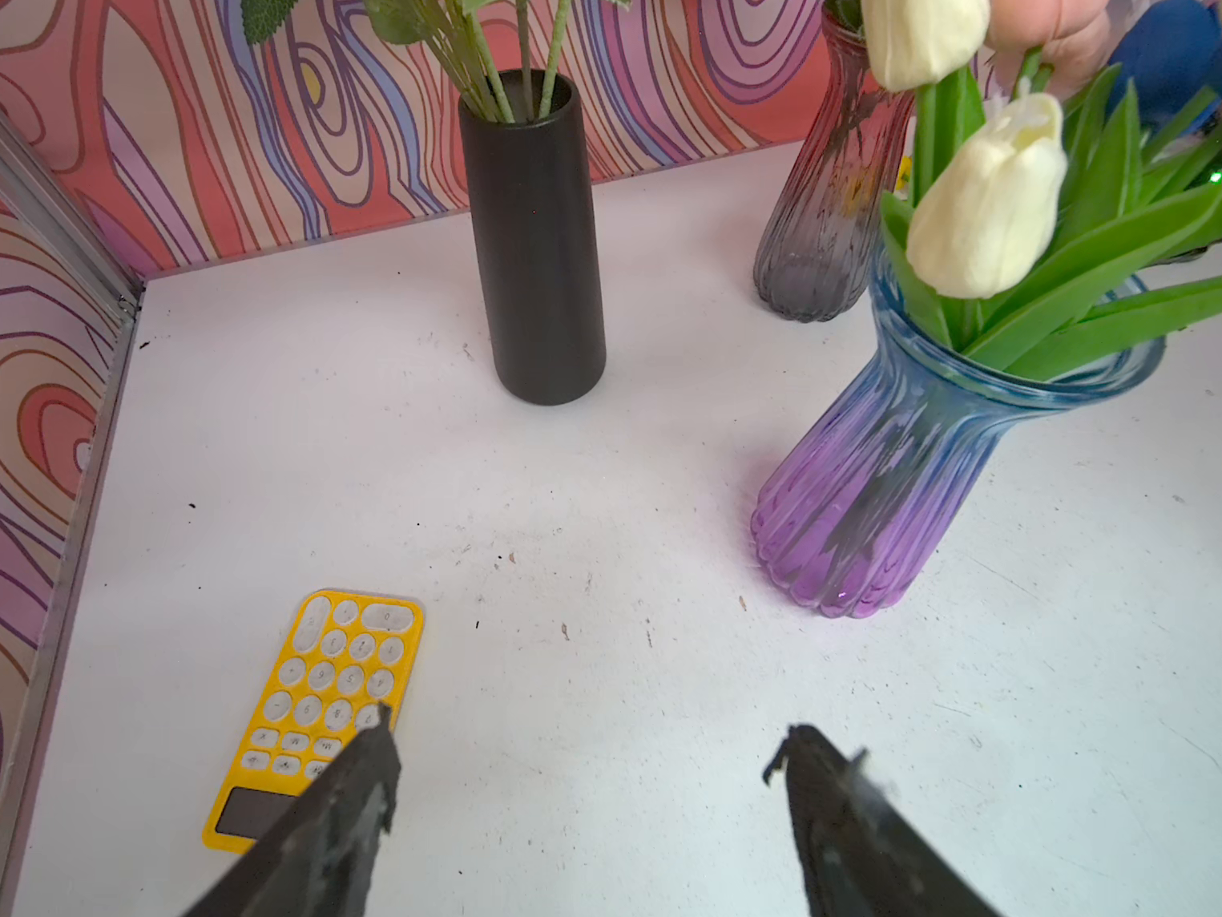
Input: Tell me the width of the black vase in the real world. Use m.
Output: 0.079 m.
Input: From end to end, how long is the black vase? Use m.
Output: 0.199 m.
Input: In this picture, how far from the camera is the yellow calculator? Use m.
Output: 0.345 m.
Input: The yellow tulip at x=983, y=225 — depth? Use m.
Output: 0.136 m.
